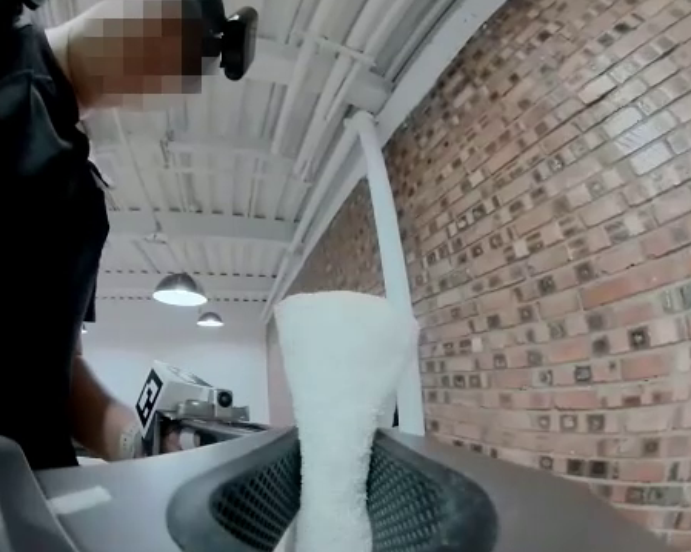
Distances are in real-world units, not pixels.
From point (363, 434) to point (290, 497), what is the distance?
0.044 m

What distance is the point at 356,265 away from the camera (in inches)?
56.56

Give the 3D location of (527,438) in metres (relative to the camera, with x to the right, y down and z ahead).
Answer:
(0.505, 0.424, 0.433)

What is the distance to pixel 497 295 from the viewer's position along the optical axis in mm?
621

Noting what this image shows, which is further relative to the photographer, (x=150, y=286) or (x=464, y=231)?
(x=150, y=286)

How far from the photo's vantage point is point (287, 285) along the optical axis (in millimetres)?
3178

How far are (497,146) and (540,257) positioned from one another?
38.7 cm

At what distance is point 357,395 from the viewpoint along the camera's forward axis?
8.8 centimetres

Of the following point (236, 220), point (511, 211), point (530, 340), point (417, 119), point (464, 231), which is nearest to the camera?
point (530, 340)

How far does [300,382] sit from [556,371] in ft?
2.188

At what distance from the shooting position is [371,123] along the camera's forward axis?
1.136 meters

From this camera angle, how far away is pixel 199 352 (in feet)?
11.775

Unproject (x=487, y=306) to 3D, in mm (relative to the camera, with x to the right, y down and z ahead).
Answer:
(438, 83, 645)

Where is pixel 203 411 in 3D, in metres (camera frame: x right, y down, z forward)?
(-0.137, 0.124, 0.176)

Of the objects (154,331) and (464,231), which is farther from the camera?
(154,331)

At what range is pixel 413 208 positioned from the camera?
1000mm

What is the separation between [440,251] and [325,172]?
1.080 m

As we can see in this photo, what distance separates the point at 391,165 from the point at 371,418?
1272 mm

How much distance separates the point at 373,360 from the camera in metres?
0.092

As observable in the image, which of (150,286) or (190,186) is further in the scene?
(150,286)

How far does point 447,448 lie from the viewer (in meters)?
0.069

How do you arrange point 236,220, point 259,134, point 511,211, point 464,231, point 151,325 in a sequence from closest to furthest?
1. point 511,211
2. point 464,231
3. point 259,134
4. point 236,220
5. point 151,325

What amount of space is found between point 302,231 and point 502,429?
6.894 feet
